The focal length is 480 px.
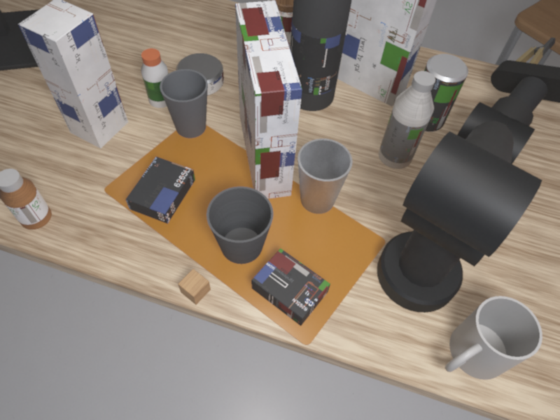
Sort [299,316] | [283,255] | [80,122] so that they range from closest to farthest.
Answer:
[299,316], [283,255], [80,122]

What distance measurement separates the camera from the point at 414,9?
2.345 feet

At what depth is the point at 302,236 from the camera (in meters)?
0.712

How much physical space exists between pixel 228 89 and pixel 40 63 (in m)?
0.319

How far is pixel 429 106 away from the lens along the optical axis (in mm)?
691

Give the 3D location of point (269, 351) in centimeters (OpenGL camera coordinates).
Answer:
(-2.8, -38.9, -131.0)

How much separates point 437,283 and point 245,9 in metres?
0.452

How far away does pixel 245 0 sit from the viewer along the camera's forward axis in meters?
2.186

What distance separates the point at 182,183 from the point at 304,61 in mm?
280

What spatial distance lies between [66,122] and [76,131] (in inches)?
0.83

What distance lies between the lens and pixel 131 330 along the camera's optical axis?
1326mm

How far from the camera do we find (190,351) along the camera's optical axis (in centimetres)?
130.1

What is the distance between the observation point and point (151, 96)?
82.7 cm

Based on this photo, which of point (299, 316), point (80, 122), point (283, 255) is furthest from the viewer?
point (80, 122)

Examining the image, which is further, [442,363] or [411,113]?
[411,113]

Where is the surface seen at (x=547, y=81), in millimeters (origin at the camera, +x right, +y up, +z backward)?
(447, 215, -795)

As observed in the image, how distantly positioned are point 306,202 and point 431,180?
297 mm

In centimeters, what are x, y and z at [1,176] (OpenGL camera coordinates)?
(-37.2, 4.4, -63.3)

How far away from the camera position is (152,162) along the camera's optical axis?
29.19 inches

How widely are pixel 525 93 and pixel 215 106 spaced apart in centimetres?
52.6

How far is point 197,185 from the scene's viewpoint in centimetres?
75.6

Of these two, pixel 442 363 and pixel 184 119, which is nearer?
pixel 442 363
